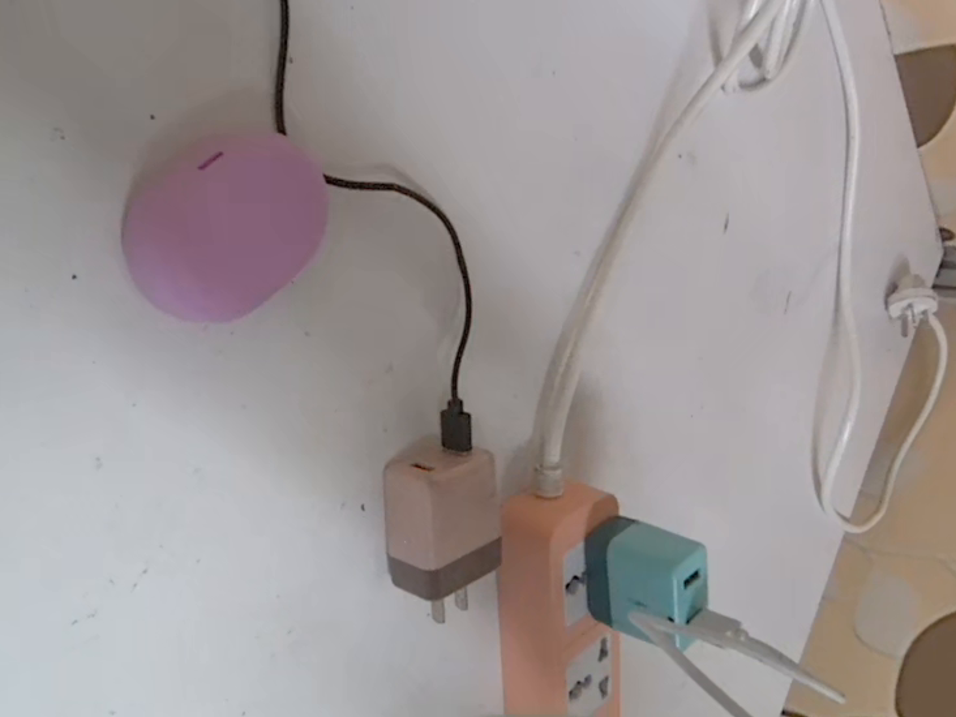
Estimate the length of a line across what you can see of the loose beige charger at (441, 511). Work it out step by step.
True size ~ 4.5 cm
Endpoints: (383, 514), (500, 508)
Size in the image = sqrt((500 - 383)**2 + (514 - 508)**2) = 117 px
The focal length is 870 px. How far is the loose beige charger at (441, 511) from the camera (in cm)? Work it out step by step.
Distance from the camera = focal length * true size / size in the image = 870 * 4.5 / 117 = 33.5 cm
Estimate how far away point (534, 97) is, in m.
0.350
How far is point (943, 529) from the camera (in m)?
0.725
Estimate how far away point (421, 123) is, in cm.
31.1
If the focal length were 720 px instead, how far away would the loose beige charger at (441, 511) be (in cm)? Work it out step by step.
Distance from the camera = focal length * true size / size in the image = 720 * 4.5 / 117 = 27.7 cm
